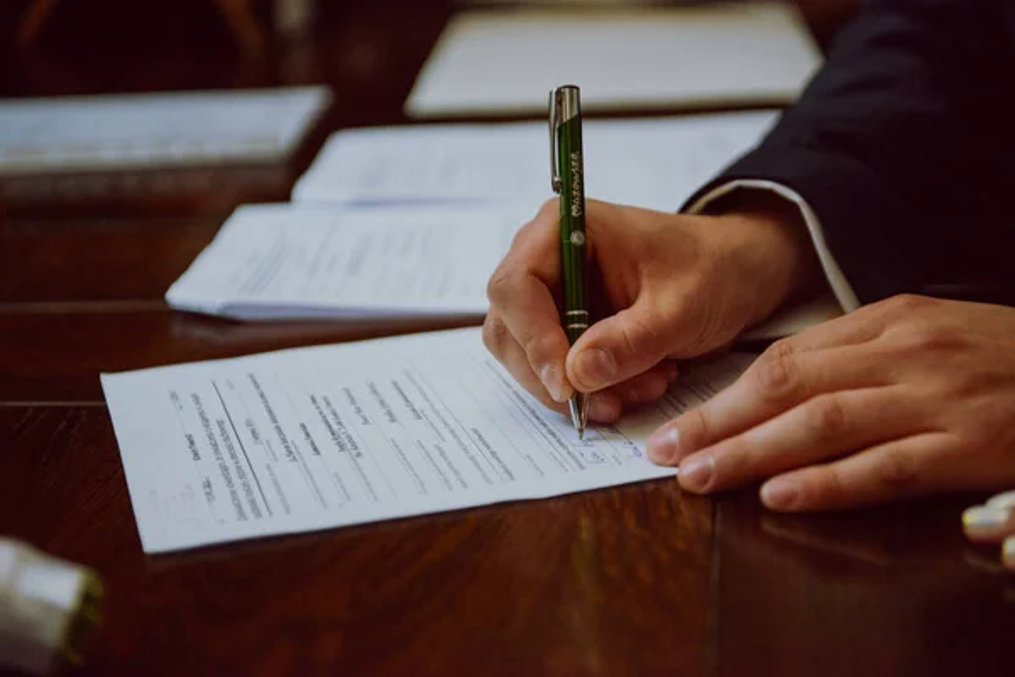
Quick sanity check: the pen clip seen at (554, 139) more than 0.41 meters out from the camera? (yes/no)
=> Yes.
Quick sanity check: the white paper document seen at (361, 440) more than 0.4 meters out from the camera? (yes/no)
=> Yes.
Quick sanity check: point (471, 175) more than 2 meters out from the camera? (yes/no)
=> No.
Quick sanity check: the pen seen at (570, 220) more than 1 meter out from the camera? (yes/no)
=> No.
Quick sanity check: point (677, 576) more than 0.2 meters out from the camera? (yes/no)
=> Yes.
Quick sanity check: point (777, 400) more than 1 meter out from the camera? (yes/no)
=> No.
